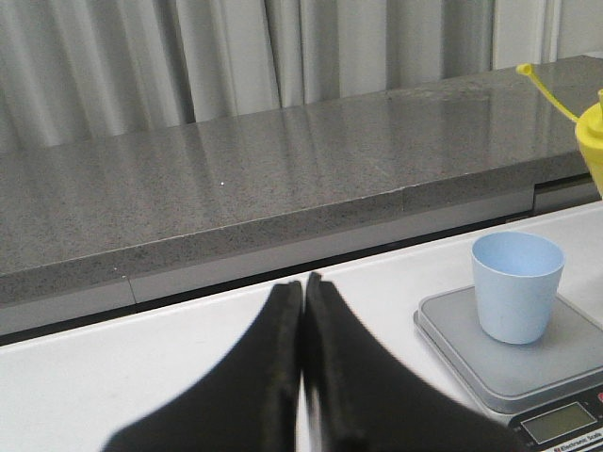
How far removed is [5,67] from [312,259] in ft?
2.738

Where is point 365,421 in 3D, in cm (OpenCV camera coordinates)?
(0.8, 2.9, 6.2)

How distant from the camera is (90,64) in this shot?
1.032m

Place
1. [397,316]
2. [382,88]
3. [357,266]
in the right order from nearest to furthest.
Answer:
[397,316] < [357,266] < [382,88]

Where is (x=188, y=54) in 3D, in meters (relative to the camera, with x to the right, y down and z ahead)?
(-0.263, -0.350, 1.076)

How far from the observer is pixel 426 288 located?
1.892 ft

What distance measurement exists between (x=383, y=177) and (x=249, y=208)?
19.8cm

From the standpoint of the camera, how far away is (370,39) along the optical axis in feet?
3.890

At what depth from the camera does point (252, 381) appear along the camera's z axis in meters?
0.072

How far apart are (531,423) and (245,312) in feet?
1.073

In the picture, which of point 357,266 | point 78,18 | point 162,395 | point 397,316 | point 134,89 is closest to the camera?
point 162,395

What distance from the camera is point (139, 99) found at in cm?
111.6

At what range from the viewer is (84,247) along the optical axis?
575 millimetres

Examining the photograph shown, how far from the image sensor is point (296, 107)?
1.156 m

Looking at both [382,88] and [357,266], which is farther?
[382,88]

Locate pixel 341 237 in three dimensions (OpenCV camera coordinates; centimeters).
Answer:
(5.5, 4.5, 64.1)

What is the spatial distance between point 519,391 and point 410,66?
1.036 meters

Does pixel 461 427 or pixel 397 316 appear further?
pixel 397 316

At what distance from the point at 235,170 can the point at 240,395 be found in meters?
0.713

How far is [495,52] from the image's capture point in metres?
1.261

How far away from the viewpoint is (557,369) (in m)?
0.397

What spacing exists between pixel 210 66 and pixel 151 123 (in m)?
0.203

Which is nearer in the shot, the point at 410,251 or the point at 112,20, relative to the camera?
the point at 410,251
